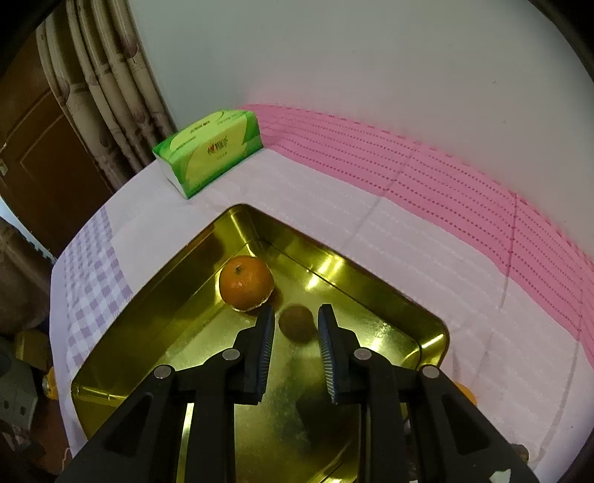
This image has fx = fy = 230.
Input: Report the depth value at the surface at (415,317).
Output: Approximately 124 millimeters.
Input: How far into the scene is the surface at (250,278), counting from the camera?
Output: Approximately 157 millimeters.
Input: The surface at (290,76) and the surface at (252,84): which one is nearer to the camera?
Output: The surface at (290,76).
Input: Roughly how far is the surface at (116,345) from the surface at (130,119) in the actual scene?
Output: Approximately 1107 millimeters.
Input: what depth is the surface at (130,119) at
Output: Approximately 728 millimeters.
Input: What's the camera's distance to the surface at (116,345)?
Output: Approximately 141 millimeters.
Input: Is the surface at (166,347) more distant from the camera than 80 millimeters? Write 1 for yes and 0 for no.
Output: 1
